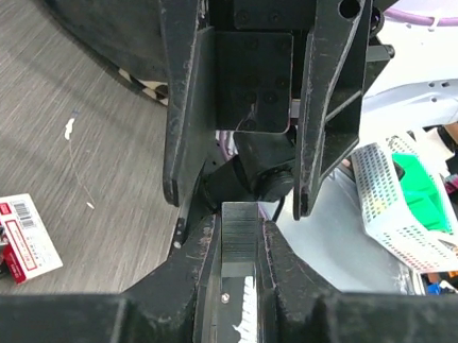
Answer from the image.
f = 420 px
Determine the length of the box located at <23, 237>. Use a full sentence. Taking its longest dimension, the box located at <23, 237> measures about 6.8 cm.
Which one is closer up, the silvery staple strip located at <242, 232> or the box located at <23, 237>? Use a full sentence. Of the silvery staple strip located at <242, 232> and the box located at <23, 237>, the one in front from the camera's view is the silvery staple strip.
